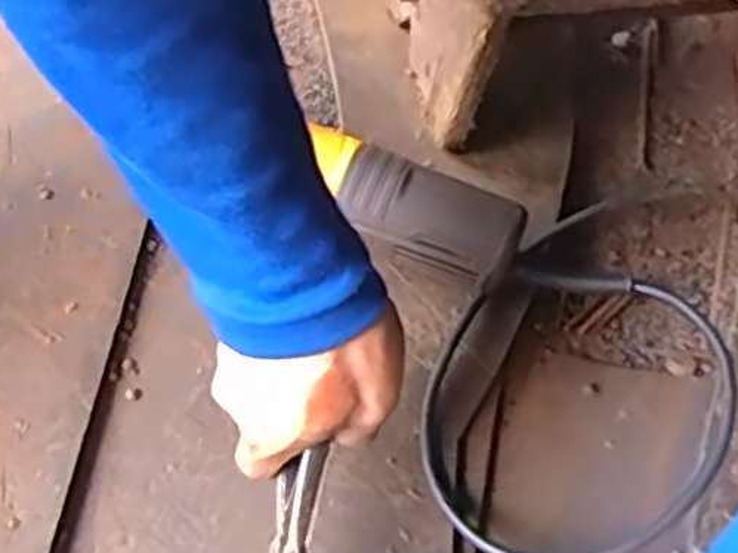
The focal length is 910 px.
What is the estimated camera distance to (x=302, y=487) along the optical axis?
40.8 cm

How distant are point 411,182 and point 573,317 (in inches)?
5.46

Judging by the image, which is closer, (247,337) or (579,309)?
(247,337)

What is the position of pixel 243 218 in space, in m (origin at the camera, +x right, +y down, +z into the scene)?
(-0.045, -0.021, 0.326)

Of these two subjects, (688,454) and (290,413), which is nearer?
(290,413)

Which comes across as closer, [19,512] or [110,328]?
[19,512]

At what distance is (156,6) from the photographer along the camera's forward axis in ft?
0.904

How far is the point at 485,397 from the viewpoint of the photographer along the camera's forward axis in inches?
20.63

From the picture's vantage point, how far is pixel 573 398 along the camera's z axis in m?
0.541

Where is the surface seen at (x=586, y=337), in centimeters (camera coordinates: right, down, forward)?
(12.9, 3.7, 56.8)

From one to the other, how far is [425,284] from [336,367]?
0.189 metres

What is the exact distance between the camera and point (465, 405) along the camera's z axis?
20.27 inches

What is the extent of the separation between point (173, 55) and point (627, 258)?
395 millimetres

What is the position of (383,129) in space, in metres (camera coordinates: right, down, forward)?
(0.009, -0.098, 0.615)

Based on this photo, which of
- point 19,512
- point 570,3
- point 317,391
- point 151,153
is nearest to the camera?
point 151,153

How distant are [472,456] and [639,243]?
0.199m

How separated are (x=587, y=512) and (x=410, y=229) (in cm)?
18.0

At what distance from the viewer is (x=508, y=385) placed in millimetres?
538

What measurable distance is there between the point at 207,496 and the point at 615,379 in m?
0.247

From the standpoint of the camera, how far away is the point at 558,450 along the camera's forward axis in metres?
0.524

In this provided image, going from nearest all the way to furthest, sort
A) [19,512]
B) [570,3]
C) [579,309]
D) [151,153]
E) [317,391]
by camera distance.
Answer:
1. [151,153]
2. [317,391]
3. [19,512]
4. [570,3]
5. [579,309]

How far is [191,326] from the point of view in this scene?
1.717 feet

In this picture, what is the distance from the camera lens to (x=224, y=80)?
0.304m
